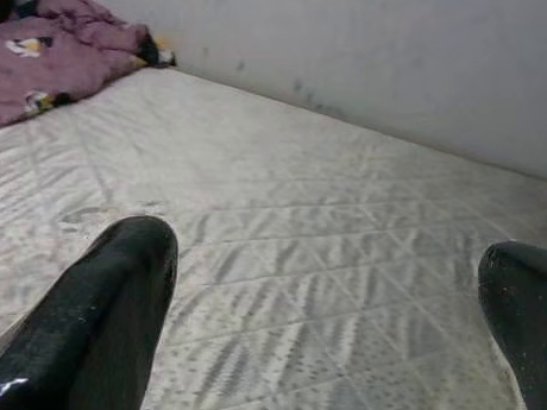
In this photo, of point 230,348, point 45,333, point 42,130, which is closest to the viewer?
point 45,333

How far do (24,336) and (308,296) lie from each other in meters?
0.655

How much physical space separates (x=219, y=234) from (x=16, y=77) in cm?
69.7

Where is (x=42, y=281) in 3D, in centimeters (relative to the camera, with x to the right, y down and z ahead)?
(-29.7, 9.8, 63.7)

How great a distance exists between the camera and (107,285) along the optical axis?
7.3cm

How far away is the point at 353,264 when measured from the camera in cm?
79.2

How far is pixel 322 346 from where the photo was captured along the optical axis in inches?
24.48

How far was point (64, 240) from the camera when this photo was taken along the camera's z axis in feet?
2.344

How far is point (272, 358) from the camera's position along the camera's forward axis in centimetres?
58.9

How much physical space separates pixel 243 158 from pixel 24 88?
1.671 feet

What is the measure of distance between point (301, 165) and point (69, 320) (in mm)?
1032

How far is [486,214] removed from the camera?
1.046 metres

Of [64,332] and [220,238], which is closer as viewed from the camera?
[64,332]

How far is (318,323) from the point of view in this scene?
2.152 feet

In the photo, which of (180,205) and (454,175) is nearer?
(180,205)

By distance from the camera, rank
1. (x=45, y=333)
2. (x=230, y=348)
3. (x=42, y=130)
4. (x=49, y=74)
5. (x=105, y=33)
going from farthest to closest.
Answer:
1. (x=105, y=33)
2. (x=49, y=74)
3. (x=42, y=130)
4. (x=230, y=348)
5. (x=45, y=333)

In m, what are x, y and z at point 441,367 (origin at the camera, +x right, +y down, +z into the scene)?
(0.224, 0.217, 0.627)

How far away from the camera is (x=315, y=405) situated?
539 millimetres

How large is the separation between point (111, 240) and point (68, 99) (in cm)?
117.2

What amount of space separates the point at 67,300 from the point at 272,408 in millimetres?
504

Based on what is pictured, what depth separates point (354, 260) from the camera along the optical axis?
803 millimetres

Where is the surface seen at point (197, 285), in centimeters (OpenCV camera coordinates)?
(-10.4, 11.3, 68.0)

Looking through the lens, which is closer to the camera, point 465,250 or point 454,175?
point 465,250
